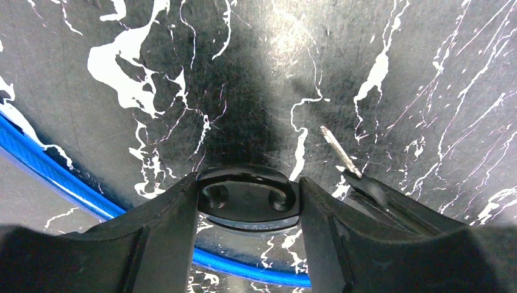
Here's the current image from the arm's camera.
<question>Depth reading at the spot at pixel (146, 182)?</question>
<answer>16.1 centimeters.</answer>
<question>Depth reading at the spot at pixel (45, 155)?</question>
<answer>13.2 centimeters.</answer>
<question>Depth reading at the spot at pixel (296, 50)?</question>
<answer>12.4 centimeters.</answer>
